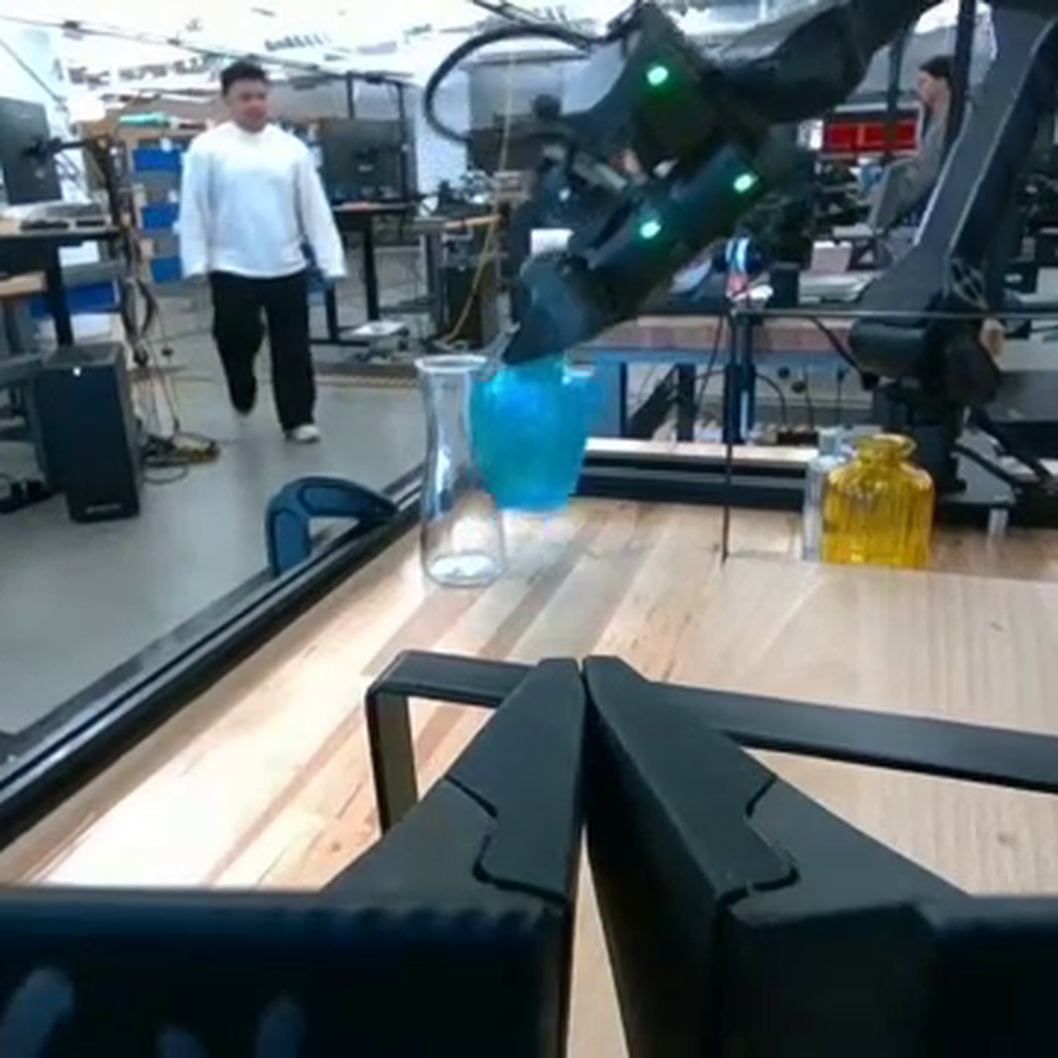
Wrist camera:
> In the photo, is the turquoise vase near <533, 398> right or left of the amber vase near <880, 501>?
left
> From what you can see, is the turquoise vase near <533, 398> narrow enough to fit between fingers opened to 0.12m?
yes
